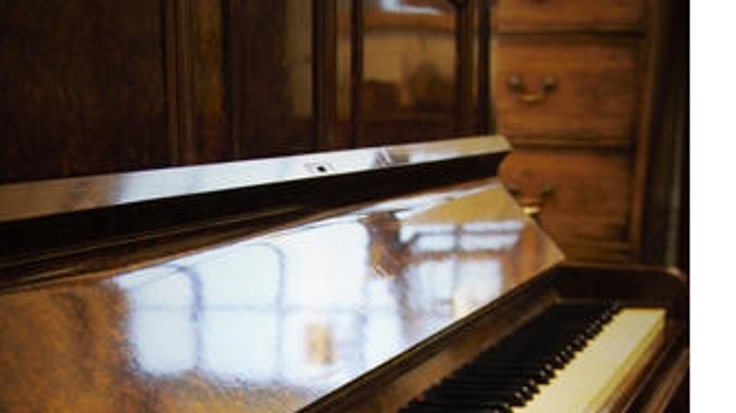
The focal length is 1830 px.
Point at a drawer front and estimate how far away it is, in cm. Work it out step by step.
Location: (567, 91)
Opposite edges: (497, 86), (636, 95)
Span in pixels = sqrt((636 - 497)**2 + (95 - 86)**2) = 139 px
Actual span ~ 35.5 cm
Distance from the camera = focal length * actual span / span in pixels = 1830 * 35.5 / 139 = 467.4 cm
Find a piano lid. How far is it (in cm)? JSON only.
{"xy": [205, 337], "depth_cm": 208.1}
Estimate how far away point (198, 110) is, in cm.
221.6
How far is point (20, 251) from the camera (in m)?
1.90
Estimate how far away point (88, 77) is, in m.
2.02
